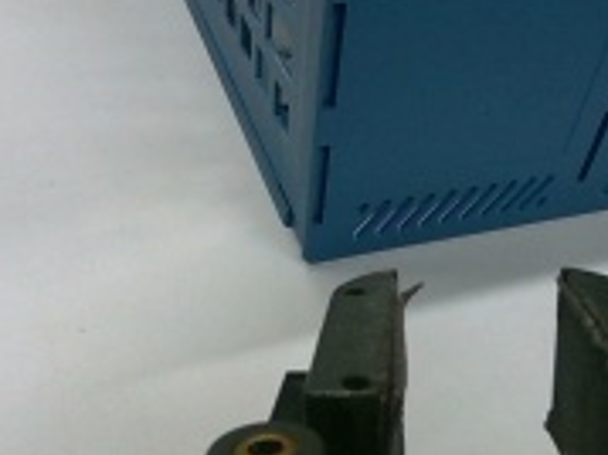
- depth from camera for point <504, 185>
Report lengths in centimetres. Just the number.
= 20.5
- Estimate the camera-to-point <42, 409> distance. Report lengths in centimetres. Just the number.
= 16.9
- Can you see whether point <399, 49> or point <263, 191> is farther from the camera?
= point <263, 191>
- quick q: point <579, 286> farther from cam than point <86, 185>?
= no
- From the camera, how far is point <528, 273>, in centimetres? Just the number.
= 20.7
